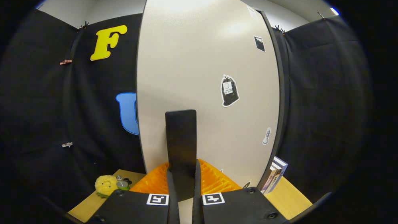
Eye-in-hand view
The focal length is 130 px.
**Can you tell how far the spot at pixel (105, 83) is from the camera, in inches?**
25.1 inches

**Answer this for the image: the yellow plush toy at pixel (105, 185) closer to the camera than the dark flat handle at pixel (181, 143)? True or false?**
False

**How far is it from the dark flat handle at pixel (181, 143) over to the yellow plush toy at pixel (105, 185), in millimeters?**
635 millimeters

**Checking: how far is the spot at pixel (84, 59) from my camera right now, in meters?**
0.562 meters

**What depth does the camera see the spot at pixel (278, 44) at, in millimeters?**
852 millimeters

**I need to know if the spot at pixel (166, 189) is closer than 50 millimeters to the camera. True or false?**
False

